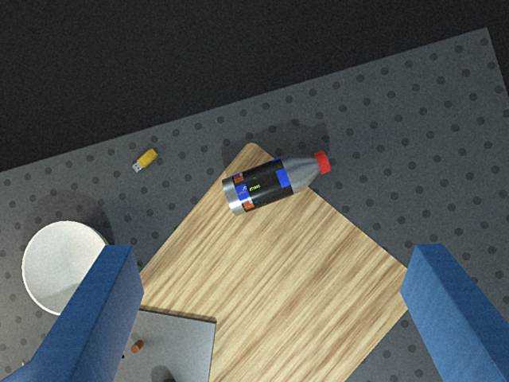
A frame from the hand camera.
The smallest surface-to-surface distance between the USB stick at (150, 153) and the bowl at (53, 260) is 0.101 metres.
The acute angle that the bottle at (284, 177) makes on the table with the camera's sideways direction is 21 degrees.
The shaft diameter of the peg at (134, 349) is 0.012 metres.
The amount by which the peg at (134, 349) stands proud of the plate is 0.016 metres.
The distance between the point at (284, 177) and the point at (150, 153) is 0.208 metres.
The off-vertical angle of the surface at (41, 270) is 39 degrees.
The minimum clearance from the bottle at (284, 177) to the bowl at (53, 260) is 0.184 metres.
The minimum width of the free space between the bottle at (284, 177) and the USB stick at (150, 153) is 0.113 metres.
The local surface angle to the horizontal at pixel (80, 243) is 2 degrees.
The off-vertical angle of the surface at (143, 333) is 90 degrees.
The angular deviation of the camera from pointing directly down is 5 degrees.
